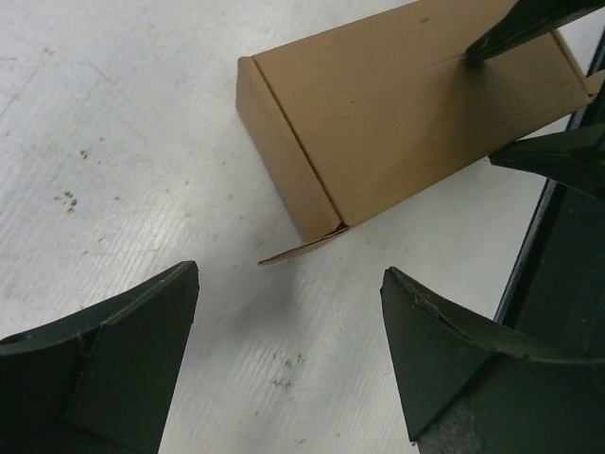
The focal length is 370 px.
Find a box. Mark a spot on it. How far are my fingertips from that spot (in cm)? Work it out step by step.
Where the fingertips would meet: pixel (288, 274), depth ≈ 14.9 cm
Box: pixel (362, 113), depth ≈ 17.5 cm
Ahead = object depth - fingertip depth = 17.5 - 14.9 = 2.6 cm
Right of the fingertips ≈ 3.4 cm
Down from the fingertips ≈ -7.3 cm
Straight-line distance = √(ahead² + right² + down²) = √(2.6² + 3.4² + (-7.3)²) = 8.5 cm
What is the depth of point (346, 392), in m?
0.222
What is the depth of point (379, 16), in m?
0.186
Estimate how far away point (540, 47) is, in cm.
20.4
